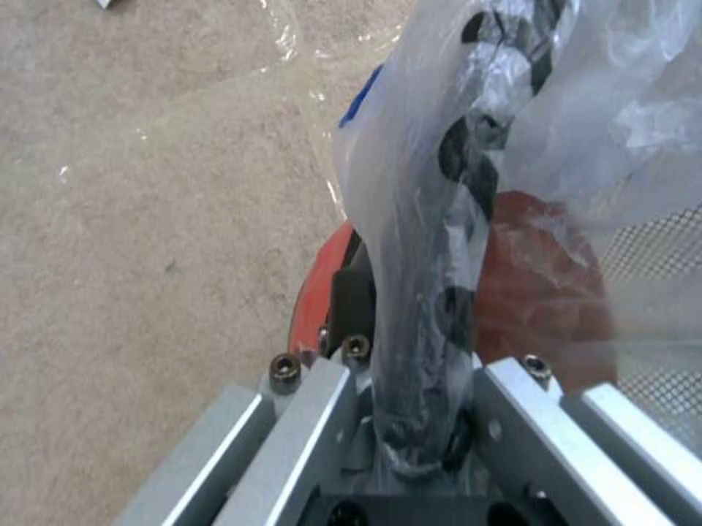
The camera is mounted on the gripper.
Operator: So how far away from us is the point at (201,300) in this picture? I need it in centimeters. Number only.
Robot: 41.1
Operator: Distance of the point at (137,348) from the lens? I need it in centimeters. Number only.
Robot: 38.3
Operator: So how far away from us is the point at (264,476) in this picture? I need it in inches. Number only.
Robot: 2.6
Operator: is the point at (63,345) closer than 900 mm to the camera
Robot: yes
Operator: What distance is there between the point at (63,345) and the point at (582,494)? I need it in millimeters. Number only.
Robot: 453
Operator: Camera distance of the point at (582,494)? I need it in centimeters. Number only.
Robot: 6.2
